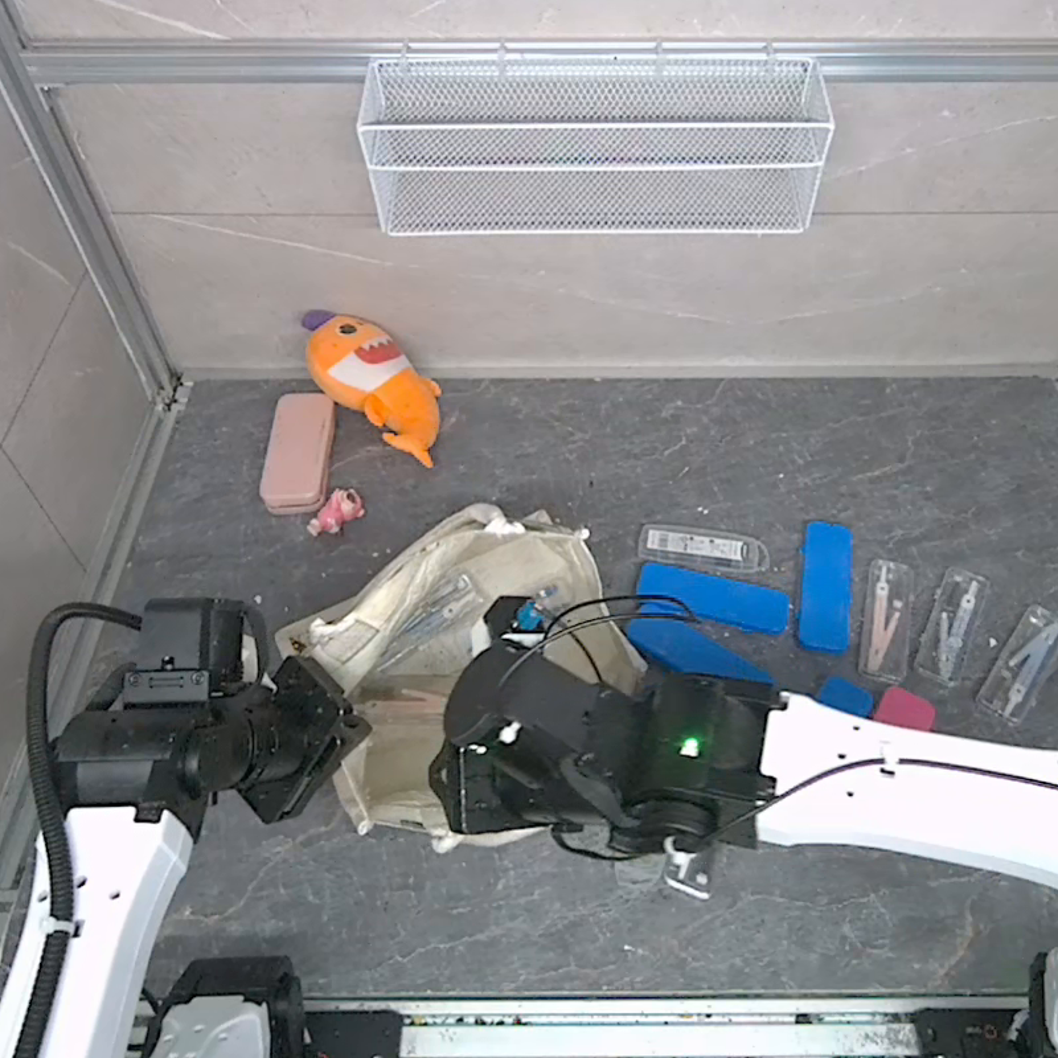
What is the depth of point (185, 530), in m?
1.084
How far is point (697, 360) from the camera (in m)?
1.260
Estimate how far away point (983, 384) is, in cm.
122.7
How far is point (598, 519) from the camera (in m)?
1.097
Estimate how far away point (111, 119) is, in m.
0.996
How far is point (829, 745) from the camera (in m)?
0.474
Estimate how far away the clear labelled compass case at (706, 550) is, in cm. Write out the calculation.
Actual size ≈ 13.9 cm
Edges: (643, 550), (770, 550)
Size in the image = 770 − 643 = 127 px
Focal length ≈ 960 px
Depth = focal length × actual size / size in the image = 960 × 13.9 / 127 = 105.1 cm
